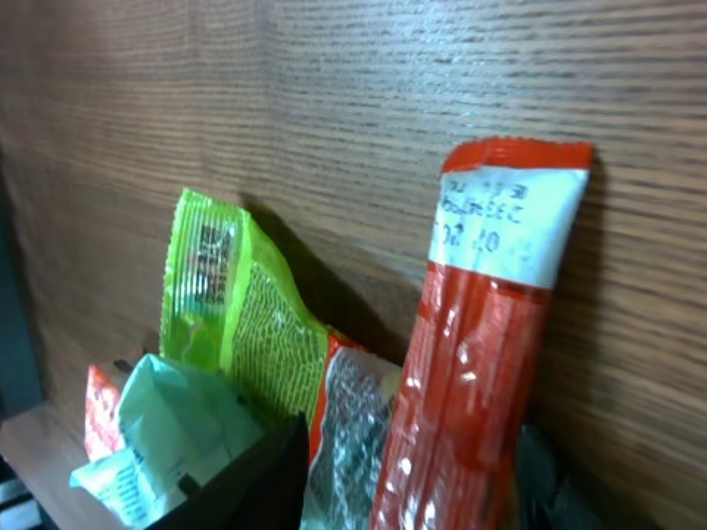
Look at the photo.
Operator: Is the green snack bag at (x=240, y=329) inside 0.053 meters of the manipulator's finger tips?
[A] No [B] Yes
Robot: A
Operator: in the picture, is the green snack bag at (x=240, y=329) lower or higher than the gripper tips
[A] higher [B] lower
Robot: A
